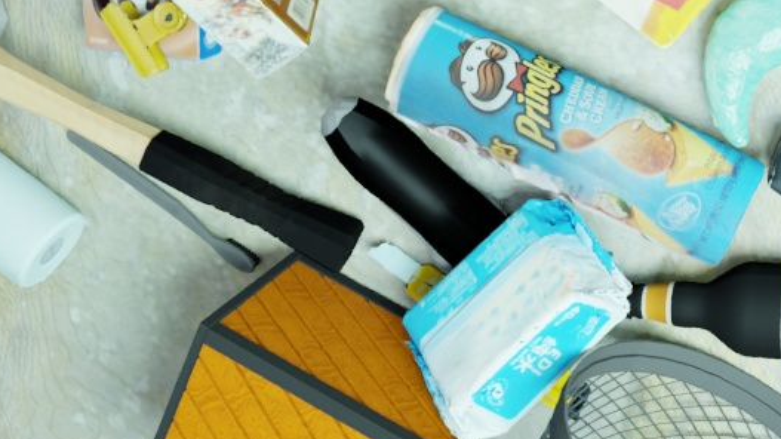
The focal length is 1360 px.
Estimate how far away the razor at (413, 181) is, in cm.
84.9
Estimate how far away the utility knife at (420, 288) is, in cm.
91.0
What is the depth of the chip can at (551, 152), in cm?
83.3
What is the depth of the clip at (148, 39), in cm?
87.2
